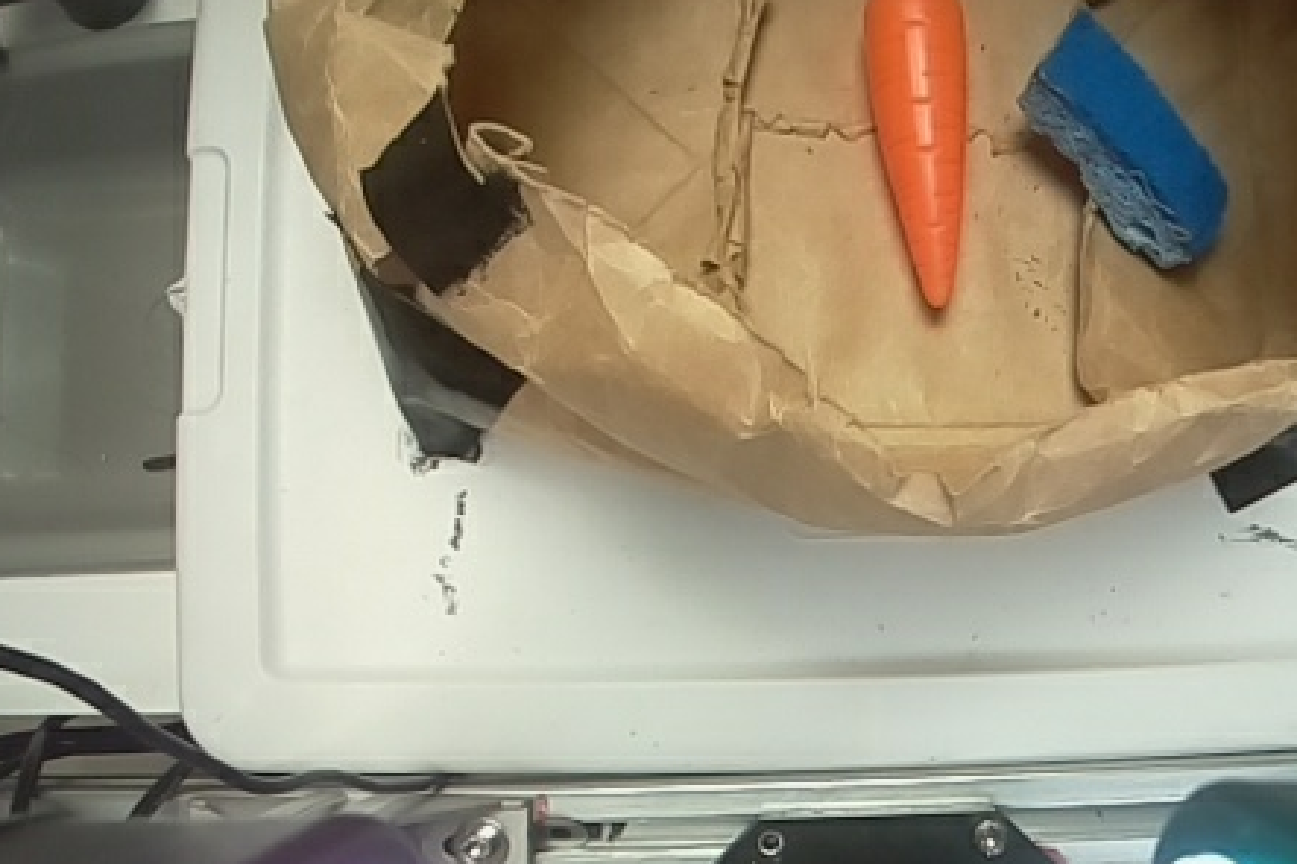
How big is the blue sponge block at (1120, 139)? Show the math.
Actual size ~ 7.1 cm
Edges: (1052, 51), (1205, 251)
Size in the image = sqrt((1205 - 1052)**2 + (251 - 51)**2) = 252 px
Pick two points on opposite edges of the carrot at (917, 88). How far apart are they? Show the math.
Actual size ~ 2.7 cm
Edges: (872, 90), (965, 87)
Size in the image = sqrt((965 - 872)**2 + (90 - 87)**2) = 93 px
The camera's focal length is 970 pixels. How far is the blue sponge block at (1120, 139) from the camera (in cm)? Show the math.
Distance = focal length * actual size / size in the image = 970 * 7.1 / 252 = 27.3 cm
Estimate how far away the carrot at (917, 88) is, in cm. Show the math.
Distance = focal length * actual size / size in the image = 970 * 2.7 / 93 = 28.2 cm
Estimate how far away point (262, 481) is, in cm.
28.7
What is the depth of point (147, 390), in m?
0.347
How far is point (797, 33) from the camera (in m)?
0.291
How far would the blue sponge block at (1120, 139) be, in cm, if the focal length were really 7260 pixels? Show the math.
Distance = focal length * actual size / size in the image = 7260 * 7.1 / 252 = 204.5 cm
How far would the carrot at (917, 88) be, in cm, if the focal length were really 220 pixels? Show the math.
Distance = focal length * actual size / size in the image = 220 * 2.7 / 93 = 6.4 cm
